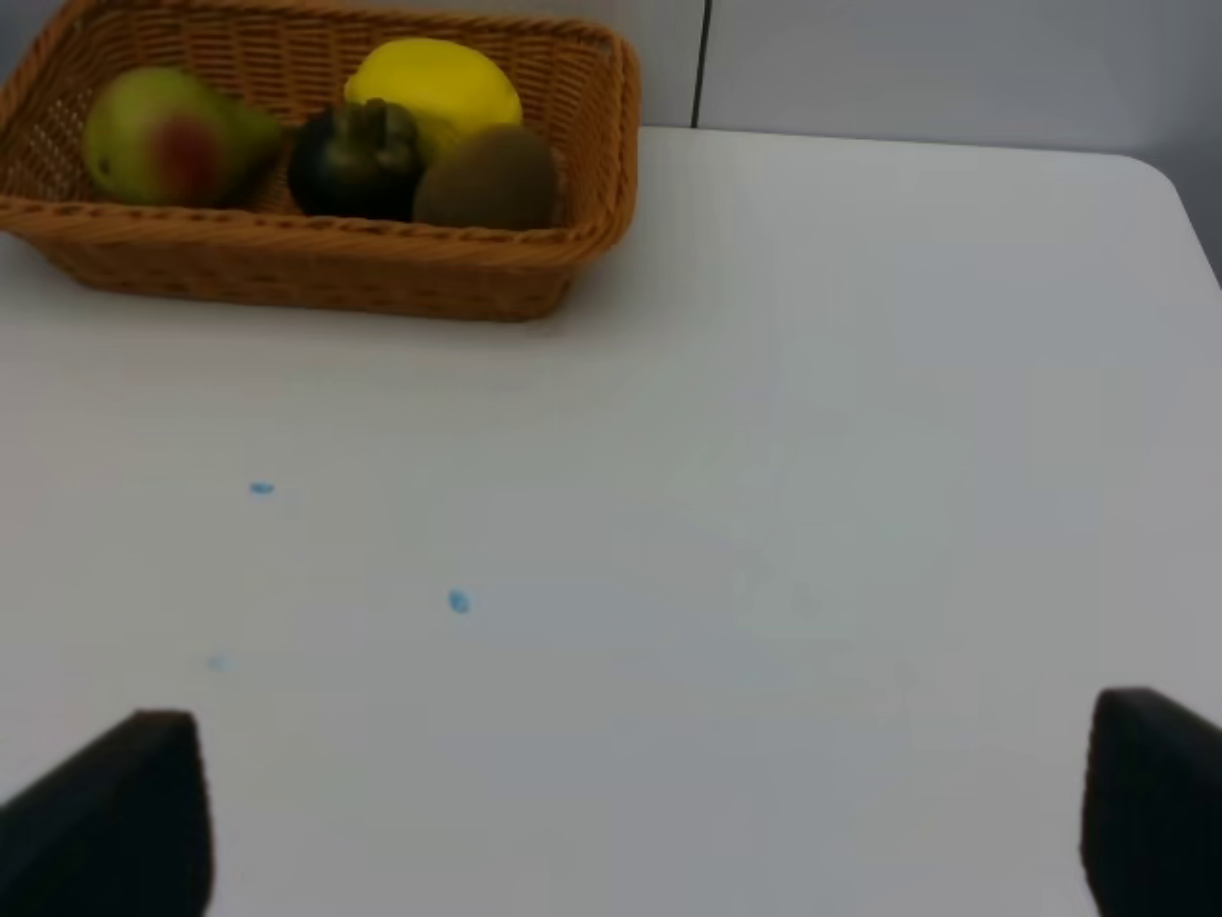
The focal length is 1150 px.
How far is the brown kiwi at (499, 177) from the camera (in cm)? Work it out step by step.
Actual span ≈ 6.8 cm
Endpoints: (426, 173), (557, 181)
Apparent span = √((557 − 426)² + (181 − 173)²) = 131 px
Depth = focal length × actual span ÷ apparent span = 1150 × 6.8 ÷ 131 = 59.7 cm
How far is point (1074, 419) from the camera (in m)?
0.563
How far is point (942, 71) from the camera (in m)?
0.683
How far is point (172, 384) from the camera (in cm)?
55.1
